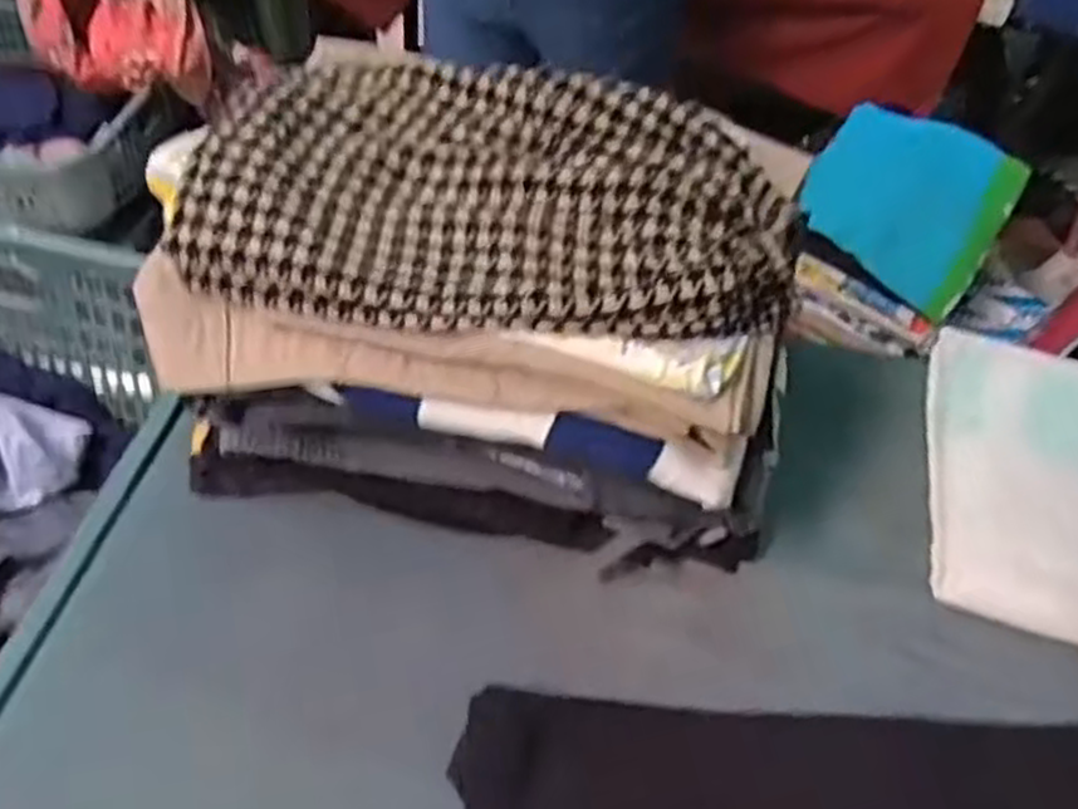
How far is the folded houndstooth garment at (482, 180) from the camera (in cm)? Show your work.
Opposite edges: (182, 180), (799, 221)
Real span ≈ 32.2 cm
Span in pixels = √((799 - 182)² + (221 - 180)²) = 618 px
Focal length ≈ 950 px
Depth = focal length × real span / span in pixels = 950 × 32.2 / 618 = 49.5 cm
